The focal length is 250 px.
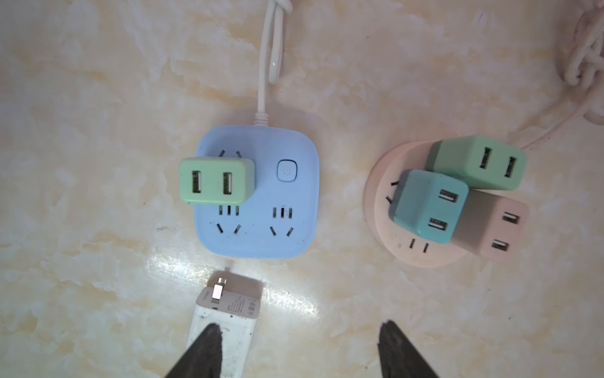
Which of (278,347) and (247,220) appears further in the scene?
(278,347)

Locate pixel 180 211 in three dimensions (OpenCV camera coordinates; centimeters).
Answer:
(-10.9, 1.9, 22.5)

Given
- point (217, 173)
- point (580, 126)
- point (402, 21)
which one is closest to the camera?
point (217, 173)

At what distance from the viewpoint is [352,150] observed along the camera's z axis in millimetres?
229

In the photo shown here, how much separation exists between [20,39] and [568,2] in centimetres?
46.1

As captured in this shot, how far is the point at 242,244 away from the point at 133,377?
0.581ft

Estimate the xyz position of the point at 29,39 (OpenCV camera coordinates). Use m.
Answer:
(-0.218, -0.111, 0.201)

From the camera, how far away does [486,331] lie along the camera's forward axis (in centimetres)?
25.9

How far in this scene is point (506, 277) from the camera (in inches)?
9.99

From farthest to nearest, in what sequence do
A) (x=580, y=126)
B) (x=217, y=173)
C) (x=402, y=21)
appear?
(x=580, y=126), (x=402, y=21), (x=217, y=173)

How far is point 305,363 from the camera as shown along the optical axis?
0.25 metres

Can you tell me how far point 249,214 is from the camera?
0.652ft

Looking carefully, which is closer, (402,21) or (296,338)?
(402,21)

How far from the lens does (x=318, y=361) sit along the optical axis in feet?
0.82

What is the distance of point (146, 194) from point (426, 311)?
11.25 inches

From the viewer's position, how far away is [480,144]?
0.523 feet

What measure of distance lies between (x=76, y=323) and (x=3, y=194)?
0.402 ft

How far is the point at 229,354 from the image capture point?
21.0 centimetres

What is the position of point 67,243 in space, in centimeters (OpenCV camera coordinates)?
(-20.9, 4.5, 22.1)

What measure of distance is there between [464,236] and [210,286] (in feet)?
0.70

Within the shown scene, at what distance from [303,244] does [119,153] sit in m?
0.17

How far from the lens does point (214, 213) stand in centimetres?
19.7
